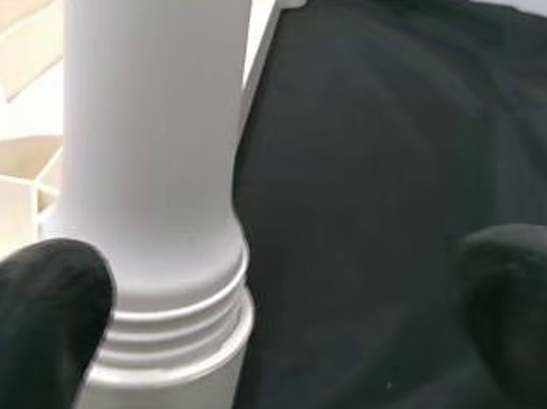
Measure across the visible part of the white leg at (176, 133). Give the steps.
Physical span ≈ 3.8 cm
Edges: (65, 130), (237, 136)
Span in pixels = √((237 - 65)² + (136 - 130)²) = 172 px
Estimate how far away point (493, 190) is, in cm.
33.5
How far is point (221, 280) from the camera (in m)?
0.17
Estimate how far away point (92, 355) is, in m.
0.09
